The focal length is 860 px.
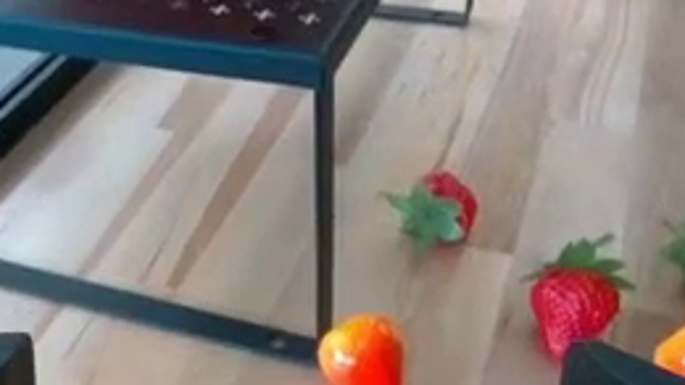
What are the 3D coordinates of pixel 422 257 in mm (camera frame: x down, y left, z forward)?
(30, -35, 393)

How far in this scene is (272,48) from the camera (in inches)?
10.49

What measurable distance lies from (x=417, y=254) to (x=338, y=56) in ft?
0.470

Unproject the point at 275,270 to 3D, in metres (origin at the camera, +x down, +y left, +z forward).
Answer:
(0.035, 0.032, 0.386)

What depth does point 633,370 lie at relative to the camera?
0.323ft

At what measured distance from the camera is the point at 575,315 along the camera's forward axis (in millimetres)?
339

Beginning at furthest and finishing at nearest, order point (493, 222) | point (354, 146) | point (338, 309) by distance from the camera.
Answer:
point (354, 146) > point (493, 222) > point (338, 309)

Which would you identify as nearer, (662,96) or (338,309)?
(338,309)

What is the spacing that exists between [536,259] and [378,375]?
0.112 meters

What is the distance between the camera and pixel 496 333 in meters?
0.356

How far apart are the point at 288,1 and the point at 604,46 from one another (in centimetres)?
31.4

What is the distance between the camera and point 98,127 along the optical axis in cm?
47.9

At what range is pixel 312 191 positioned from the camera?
17.12 inches

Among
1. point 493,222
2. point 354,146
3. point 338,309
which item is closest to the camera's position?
point 338,309

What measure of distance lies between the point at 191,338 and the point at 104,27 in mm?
137

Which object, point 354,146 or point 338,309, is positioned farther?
point 354,146

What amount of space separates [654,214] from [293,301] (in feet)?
0.577

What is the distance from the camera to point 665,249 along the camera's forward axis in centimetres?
38.5

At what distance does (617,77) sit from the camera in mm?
519

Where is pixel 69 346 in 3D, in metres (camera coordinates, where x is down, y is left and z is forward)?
(0.065, 0.115, 0.345)

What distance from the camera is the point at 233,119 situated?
19.07 inches

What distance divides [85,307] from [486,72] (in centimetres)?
28.3

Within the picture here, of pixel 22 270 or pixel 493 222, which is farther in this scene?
pixel 493 222
